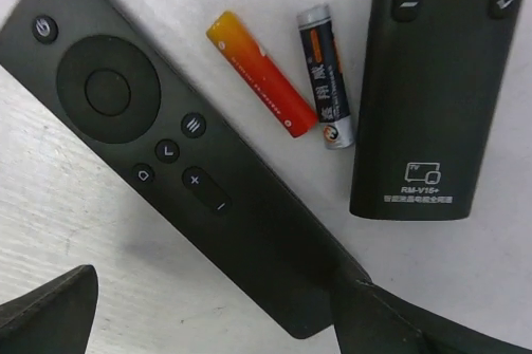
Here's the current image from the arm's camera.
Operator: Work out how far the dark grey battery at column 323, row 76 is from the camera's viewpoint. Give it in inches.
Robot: ~4.9 in
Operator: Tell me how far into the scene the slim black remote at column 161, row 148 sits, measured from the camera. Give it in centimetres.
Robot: ~13.4 cm
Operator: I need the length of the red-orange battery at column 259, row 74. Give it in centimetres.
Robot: ~4.2 cm
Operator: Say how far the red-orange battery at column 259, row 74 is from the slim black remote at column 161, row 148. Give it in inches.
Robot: ~1.5 in
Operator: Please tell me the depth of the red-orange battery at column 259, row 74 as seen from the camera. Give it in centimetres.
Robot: ~12.4 cm
